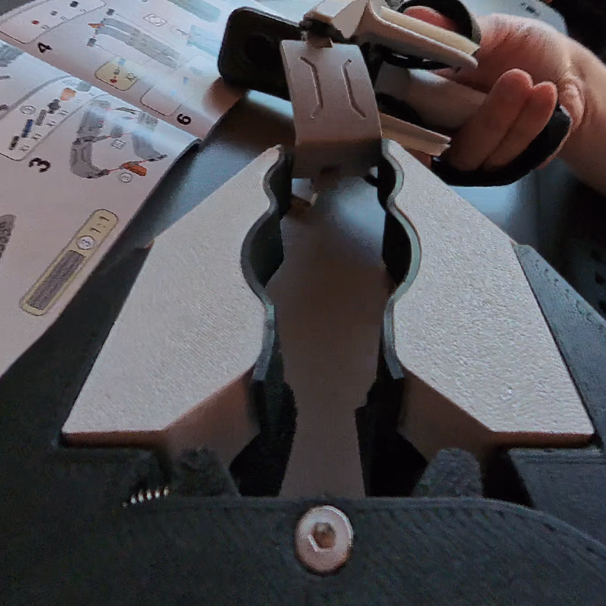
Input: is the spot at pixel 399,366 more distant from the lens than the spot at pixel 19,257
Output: no
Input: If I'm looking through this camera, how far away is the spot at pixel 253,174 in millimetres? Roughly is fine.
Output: 114mm
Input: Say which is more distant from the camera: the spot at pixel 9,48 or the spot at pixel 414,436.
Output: the spot at pixel 9,48
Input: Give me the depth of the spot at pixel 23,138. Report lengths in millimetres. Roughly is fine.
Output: 203mm
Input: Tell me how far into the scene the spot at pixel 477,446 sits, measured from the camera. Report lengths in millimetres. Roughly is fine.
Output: 68mm
